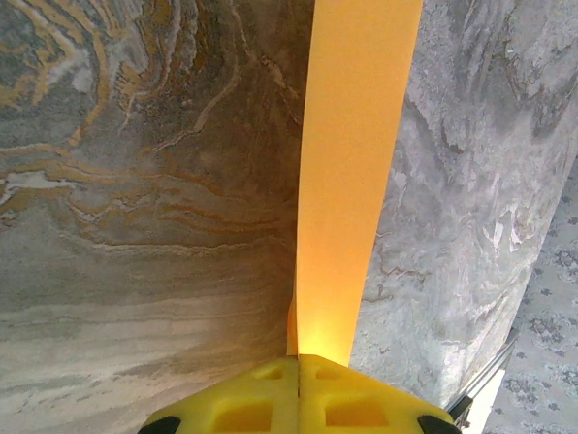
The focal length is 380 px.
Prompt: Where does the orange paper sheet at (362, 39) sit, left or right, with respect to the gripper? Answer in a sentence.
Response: To grasp the orange paper sheet at (362, 39), the jaws have to slide right.

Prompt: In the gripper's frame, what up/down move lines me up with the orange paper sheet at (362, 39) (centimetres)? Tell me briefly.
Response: Move the gripper 7.5 cm up.

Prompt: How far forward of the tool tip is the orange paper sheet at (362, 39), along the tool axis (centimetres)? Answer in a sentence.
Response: The remaining forward travel before the fingers are even with the orange paper sheet at (362, 39) is 6.5 cm.

